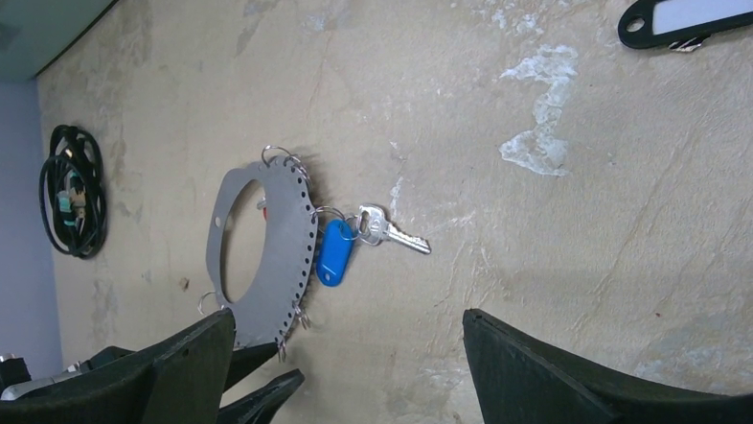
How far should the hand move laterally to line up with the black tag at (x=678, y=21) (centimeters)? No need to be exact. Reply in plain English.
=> The side-to-side move that centers the gripper on the black tag at (x=678, y=21) is 12 cm to the right.
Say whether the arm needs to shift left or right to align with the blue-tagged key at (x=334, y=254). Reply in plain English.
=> The blue-tagged key at (x=334, y=254) is positioned to the gripper's left.
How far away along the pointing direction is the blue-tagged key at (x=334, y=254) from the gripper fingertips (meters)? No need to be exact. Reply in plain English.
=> Ignoring sideways offset, the blue-tagged key at (x=334, y=254) is ahead of the fingertips along the approach axis by 0.10 m.
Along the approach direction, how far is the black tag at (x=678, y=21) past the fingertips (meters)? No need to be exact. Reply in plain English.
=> The gripper's remaining advance to be level with the black tag at (x=678, y=21) is 0.08 m.
